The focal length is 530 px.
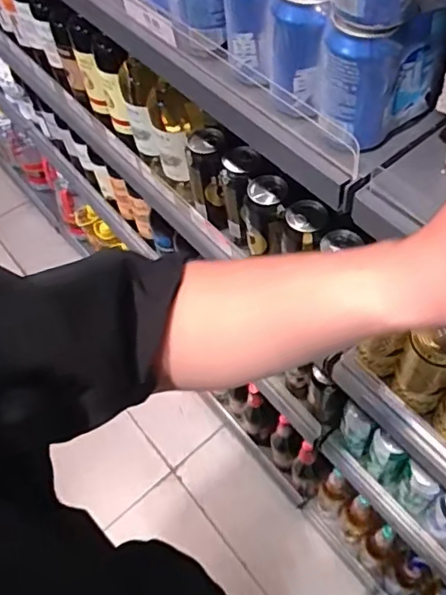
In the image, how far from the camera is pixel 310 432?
3.605 ft

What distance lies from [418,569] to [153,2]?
107.4cm

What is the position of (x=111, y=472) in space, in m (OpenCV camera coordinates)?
(-0.282, 0.457, 1.575)

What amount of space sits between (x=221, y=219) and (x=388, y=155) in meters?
0.42

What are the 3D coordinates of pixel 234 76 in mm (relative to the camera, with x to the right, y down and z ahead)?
(13, -227, 519)

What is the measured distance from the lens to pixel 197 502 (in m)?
1.56

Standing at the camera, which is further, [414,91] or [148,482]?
[148,482]

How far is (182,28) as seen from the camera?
1.740ft

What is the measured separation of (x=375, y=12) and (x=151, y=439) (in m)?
1.45

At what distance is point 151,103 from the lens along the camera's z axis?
802 millimetres

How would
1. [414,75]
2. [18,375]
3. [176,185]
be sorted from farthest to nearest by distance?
[176,185] → [414,75] → [18,375]

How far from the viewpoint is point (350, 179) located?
17.39 inches

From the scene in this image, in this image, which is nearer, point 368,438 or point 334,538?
point 368,438

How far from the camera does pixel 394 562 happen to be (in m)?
1.14

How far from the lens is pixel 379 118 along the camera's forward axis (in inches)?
16.68

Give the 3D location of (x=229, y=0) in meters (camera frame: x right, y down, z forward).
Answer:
(0.007, -0.278, 0.467)

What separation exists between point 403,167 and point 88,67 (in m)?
0.66

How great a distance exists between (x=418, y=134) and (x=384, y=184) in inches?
2.96

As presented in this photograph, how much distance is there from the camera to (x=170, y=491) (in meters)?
1.57

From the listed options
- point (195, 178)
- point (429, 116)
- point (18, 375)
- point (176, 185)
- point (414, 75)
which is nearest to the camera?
point (18, 375)

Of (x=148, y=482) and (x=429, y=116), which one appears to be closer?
(x=429, y=116)

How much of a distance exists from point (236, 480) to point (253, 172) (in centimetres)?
110.1

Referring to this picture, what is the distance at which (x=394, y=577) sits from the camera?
1.17m
